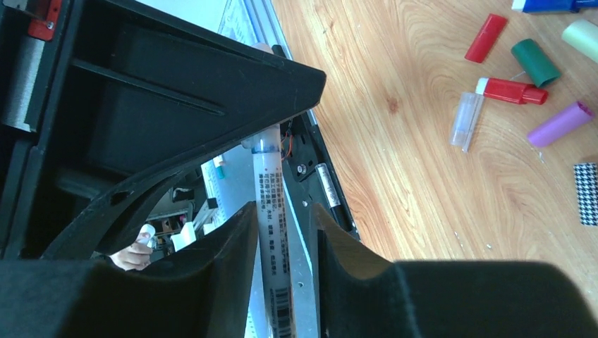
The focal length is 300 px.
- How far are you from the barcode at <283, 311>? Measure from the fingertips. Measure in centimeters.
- 4.8 cm
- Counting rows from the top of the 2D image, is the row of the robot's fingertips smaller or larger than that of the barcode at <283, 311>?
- smaller
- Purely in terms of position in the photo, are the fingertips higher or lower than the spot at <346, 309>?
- higher
